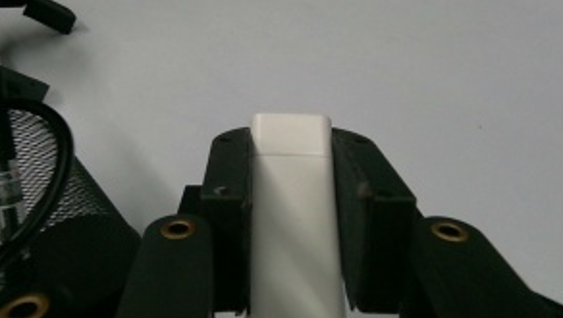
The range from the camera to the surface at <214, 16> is 35.4 centimetres.
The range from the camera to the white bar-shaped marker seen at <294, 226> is 9.0 centimetres.
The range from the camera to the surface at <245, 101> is 28.9 centimetres.
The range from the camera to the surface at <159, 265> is 6.1 centimetres.
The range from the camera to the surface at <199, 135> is 27.2 centimetres.
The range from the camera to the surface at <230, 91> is 29.5 centimetres.
